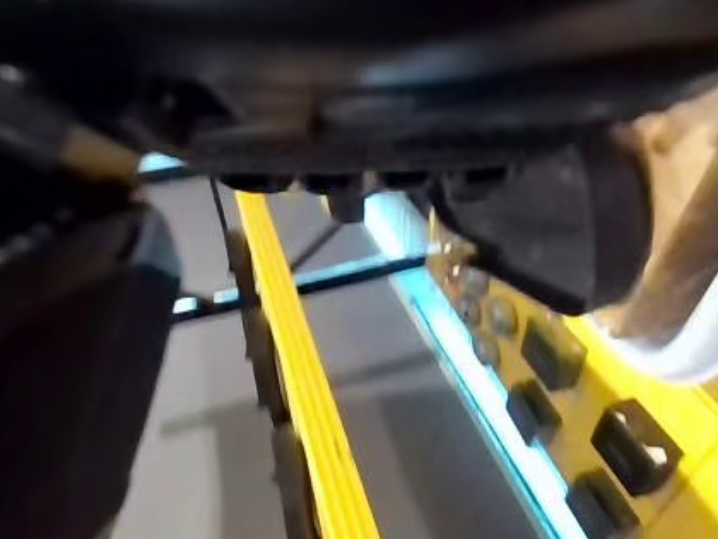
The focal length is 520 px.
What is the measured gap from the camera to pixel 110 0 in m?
0.047

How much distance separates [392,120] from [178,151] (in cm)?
2.8

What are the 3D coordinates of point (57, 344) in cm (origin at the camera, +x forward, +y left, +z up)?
(4.9, 3.0, -0.7)

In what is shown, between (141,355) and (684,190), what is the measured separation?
1.101 ft

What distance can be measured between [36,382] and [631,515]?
1090 millimetres

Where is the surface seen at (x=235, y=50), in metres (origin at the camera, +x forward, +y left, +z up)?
(0.051, 0.012, 0.022)

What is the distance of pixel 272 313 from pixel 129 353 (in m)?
0.716

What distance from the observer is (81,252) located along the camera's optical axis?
0.048m

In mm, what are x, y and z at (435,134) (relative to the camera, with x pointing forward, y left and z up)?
(69, -10, 18)

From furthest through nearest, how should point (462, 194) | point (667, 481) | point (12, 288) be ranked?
point (667, 481), point (462, 194), point (12, 288)

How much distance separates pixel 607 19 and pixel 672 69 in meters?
0.011

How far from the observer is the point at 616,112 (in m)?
0.063

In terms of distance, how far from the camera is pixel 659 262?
1.151 feet

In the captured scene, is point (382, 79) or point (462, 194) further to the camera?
point (462, 194)

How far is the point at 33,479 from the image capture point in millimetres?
50

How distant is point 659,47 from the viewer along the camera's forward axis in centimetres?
5.4

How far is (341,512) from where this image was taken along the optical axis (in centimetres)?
55.9

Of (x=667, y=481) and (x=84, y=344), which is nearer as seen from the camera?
(x=84, y=344)

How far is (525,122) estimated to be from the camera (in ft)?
0.207

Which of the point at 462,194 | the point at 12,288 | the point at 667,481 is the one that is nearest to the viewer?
the point at 12,288

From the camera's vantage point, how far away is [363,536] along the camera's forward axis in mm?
544

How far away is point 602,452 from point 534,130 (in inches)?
39.74
